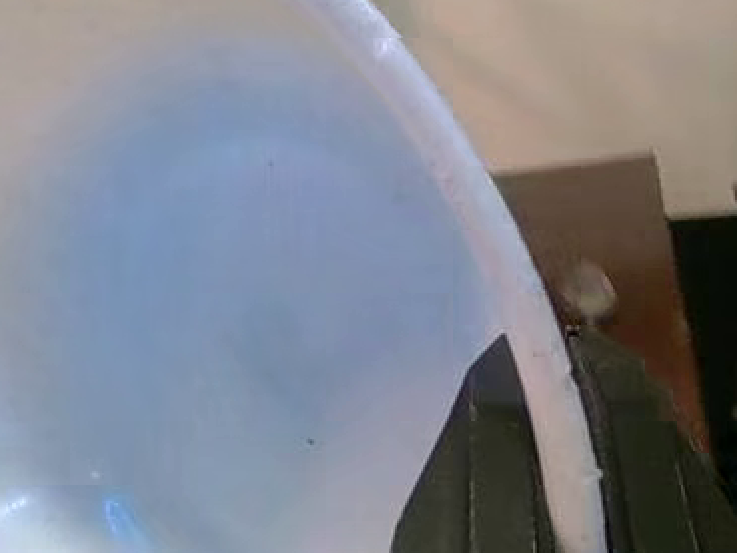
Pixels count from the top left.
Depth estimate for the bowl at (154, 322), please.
About 15 cm.
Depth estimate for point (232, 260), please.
About 13 cm.
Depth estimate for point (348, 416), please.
About 13 cm.
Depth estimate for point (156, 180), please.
About 14 cm.
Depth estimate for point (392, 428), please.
About 12 cm.
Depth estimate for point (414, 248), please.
About 11 cm.
